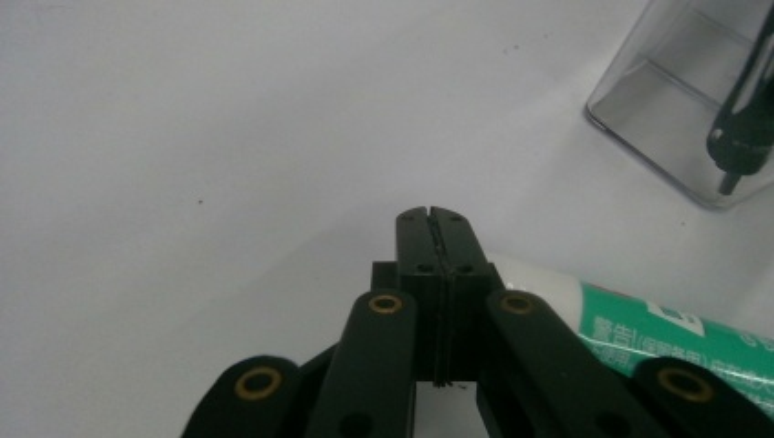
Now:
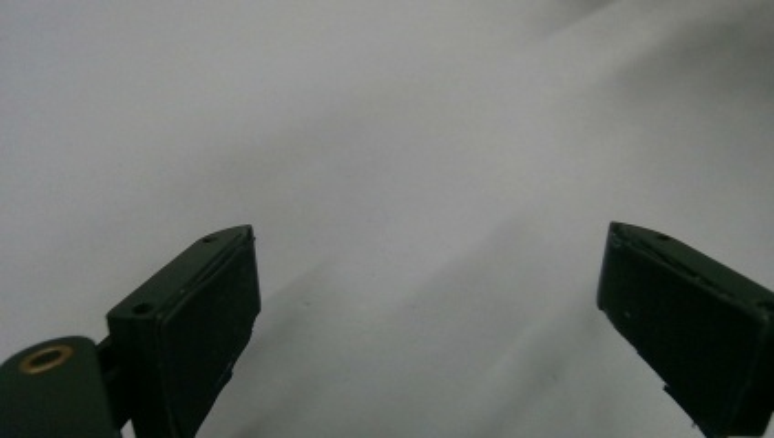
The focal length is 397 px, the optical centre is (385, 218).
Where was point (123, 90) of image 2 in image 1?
out of view
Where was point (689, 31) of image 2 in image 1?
out of view
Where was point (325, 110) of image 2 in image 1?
out of view
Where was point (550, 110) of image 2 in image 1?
out of view
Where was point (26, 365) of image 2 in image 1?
on the gripper
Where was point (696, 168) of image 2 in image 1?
out of view
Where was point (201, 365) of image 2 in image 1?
on the gripper
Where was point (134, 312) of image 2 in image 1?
on the gripper
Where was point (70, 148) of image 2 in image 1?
out of view
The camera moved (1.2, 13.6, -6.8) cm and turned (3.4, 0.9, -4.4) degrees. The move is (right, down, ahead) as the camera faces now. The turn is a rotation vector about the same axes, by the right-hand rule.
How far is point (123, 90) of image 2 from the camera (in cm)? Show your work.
In image 1: out of view, so can't triangulate
Estimated depth ≈ 15.1 cm
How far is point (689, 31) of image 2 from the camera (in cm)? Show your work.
In image 1: out of view, so can't triangulate
Estimated depth ≈ 18.5 cm
